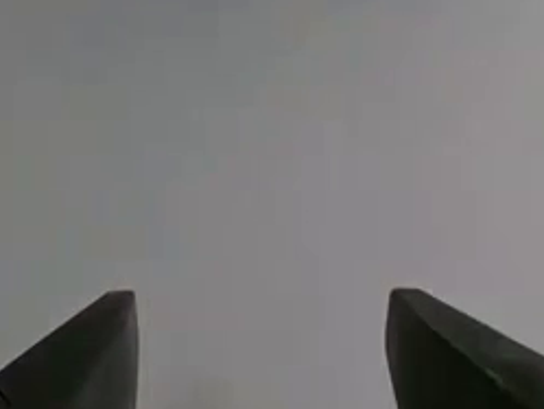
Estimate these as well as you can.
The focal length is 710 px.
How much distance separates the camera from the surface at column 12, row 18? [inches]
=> 7.8 inches
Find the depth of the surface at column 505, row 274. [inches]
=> 7.7 inches
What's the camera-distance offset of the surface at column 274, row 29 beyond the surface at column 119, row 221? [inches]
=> 1.4 inches
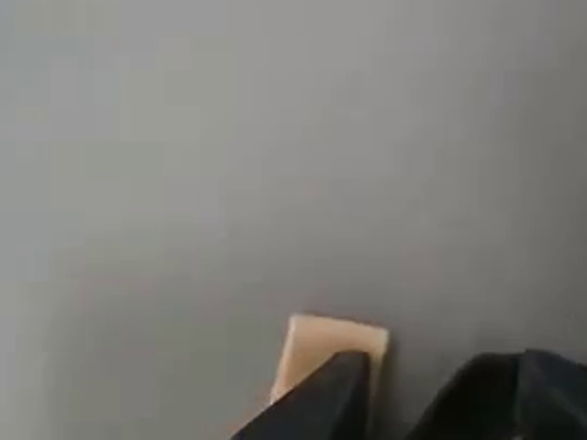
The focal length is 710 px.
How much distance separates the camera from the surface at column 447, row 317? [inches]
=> 4.3 inches
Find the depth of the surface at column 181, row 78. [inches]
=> 4.5 inches
